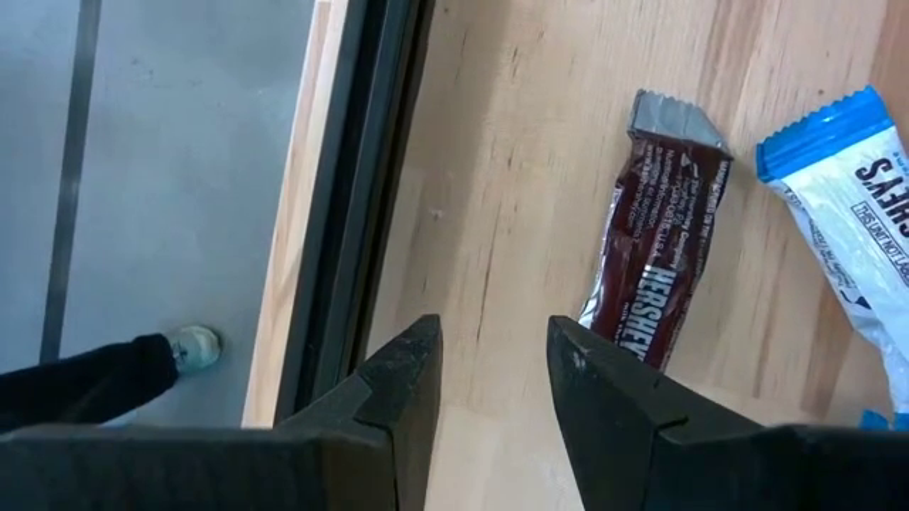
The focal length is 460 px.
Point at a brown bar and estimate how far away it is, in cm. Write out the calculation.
Location: (656, 263)
Edges: (607, 218), (708, 244)
Apparent size = √((708 - 607)² + (244 - 218)²) = 104 px
Actual size ≈ 2.8 cm
Distance from the camera = focal length · actual size / apparent size = 460 · 2.8 / 104 = 12.4 cm
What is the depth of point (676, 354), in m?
0.136
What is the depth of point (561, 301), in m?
0.144
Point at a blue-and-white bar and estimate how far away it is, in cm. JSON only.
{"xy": [852, 200], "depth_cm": 10.9}
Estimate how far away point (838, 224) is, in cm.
10.9
